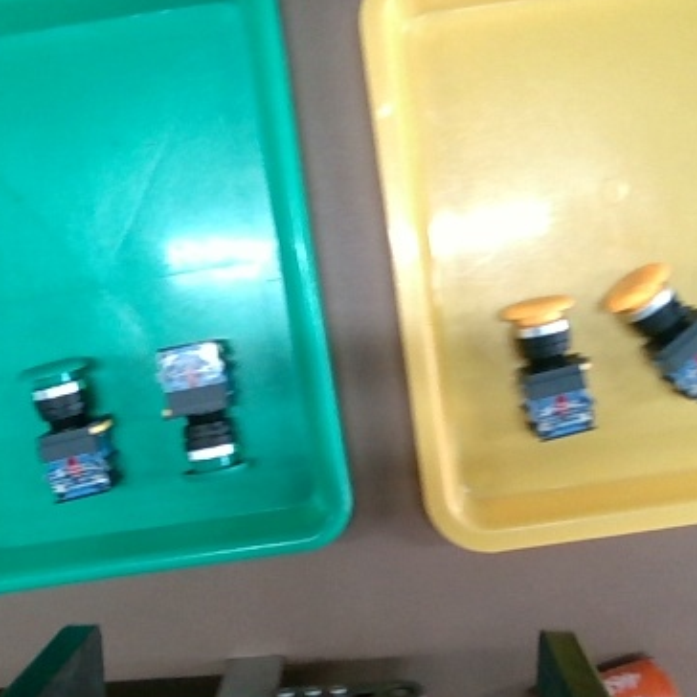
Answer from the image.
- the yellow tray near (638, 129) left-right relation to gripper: right
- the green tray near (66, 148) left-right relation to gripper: left
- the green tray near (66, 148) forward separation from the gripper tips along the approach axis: 28.4 centimeters
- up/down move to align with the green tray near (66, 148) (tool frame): 16.2 centimeters up
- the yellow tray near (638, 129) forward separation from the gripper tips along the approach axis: 28.2 centimeters
